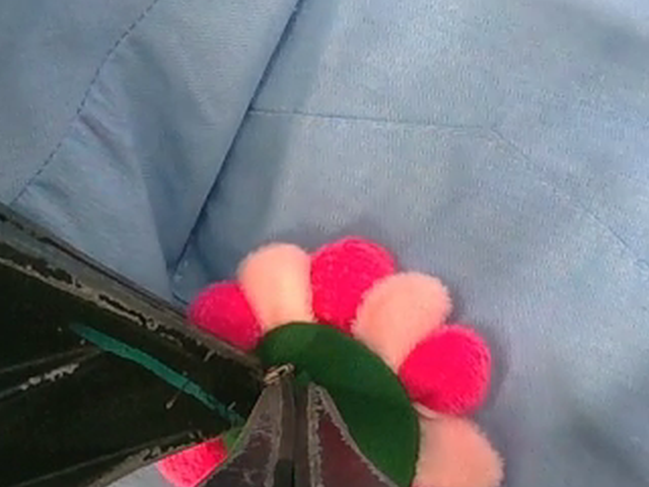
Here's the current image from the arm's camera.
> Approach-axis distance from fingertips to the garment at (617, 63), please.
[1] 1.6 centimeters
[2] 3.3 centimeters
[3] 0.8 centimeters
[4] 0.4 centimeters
2
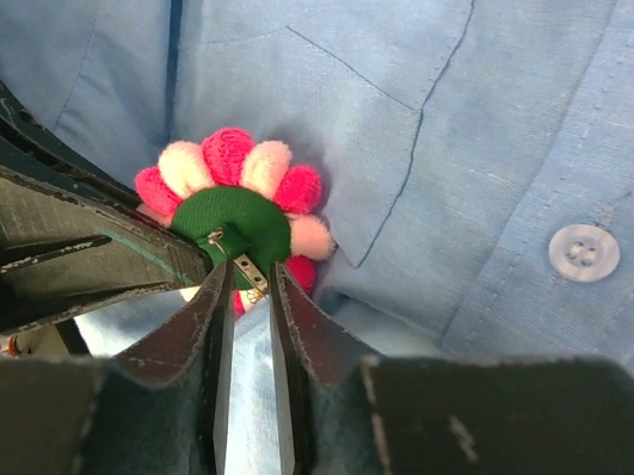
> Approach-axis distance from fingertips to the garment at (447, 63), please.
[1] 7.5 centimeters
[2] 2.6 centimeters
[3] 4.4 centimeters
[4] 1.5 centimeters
2
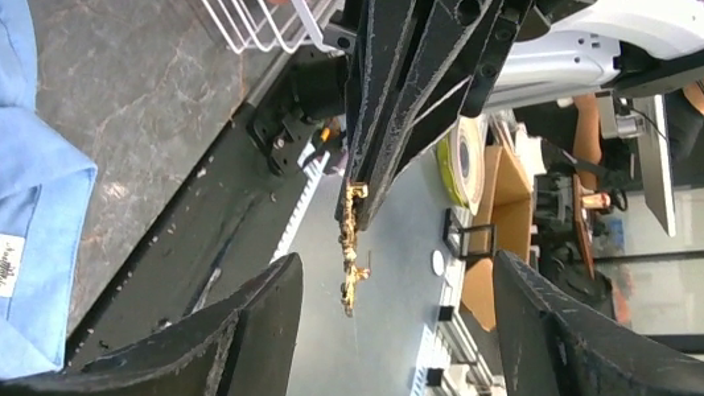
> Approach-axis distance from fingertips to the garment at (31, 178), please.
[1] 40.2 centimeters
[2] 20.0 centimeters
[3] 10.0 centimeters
3
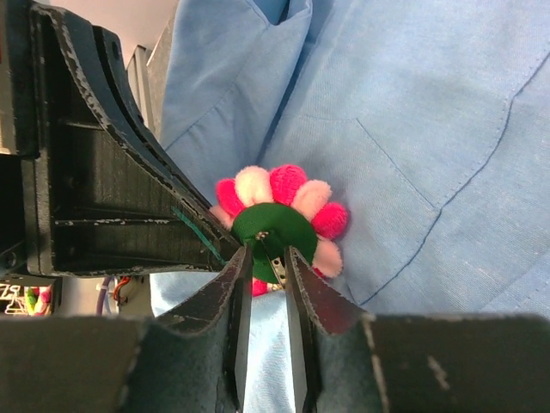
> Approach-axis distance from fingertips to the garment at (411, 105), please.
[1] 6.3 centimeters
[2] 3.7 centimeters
2
